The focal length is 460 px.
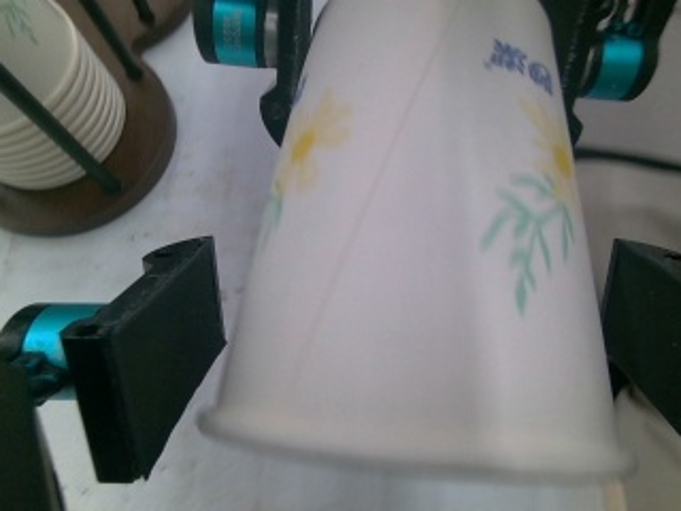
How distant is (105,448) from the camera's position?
0.223ft

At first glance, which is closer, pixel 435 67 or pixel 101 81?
pixel 435 67

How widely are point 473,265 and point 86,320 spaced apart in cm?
5.6

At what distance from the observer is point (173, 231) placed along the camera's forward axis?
0.225 metres

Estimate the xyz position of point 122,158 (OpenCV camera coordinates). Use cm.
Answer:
(-10.3, -4.6, 22.5)

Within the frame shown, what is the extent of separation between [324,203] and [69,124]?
0.175 meters

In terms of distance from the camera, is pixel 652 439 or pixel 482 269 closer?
pixel 482 269

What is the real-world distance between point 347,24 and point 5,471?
0.242 ft

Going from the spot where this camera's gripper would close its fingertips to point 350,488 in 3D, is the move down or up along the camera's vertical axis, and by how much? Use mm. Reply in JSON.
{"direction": "down", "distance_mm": 87}

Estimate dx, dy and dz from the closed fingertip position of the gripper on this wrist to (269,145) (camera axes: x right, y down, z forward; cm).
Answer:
(-5.3, -6.3, 12.6)

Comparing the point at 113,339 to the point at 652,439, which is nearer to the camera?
the point at 113,339

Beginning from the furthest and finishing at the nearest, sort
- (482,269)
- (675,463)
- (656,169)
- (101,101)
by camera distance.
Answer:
(656,169) → (675,463) → (101,101) → (482,269)

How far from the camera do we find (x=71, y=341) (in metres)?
0.063

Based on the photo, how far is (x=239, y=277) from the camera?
0.216 meters

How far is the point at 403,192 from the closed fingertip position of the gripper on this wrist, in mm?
52

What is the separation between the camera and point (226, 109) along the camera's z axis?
24.7 cm

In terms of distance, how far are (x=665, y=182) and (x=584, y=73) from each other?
35.1cm

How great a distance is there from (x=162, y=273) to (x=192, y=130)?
0.182 meters

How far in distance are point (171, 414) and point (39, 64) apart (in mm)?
157

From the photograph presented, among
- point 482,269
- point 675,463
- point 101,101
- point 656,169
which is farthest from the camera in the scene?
point 656,169

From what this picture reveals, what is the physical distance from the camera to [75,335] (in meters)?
0.064

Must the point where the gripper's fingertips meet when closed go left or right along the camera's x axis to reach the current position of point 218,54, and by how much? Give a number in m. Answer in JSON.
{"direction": "left", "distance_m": 0.041}

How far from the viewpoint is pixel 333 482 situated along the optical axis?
18.7 cm

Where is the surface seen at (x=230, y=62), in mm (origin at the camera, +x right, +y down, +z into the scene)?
(-22, -39, 95)

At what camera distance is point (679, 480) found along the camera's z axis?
305mm

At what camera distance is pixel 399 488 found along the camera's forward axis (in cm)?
18.5

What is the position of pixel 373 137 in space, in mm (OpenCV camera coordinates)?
(5, -17, 66)
